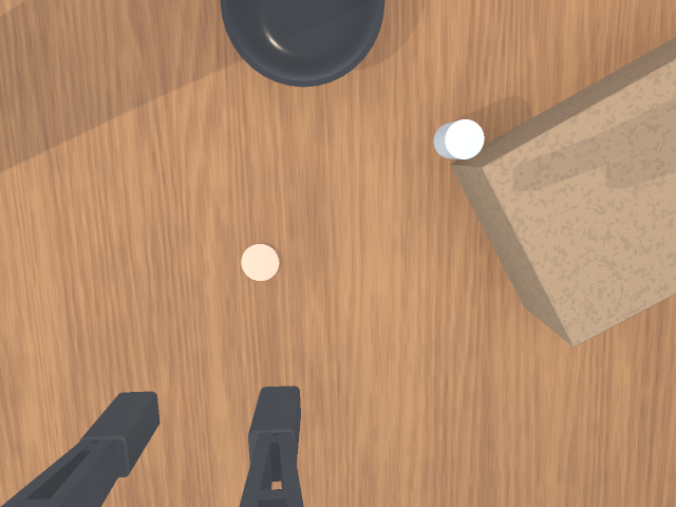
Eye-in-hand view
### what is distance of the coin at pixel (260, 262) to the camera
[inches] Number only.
12.7

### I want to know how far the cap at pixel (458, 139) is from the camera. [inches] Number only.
11.1

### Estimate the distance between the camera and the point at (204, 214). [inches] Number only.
12.5

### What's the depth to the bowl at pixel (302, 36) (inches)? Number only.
11.7

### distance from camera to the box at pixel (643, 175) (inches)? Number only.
9.8

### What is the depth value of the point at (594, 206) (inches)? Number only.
9.9

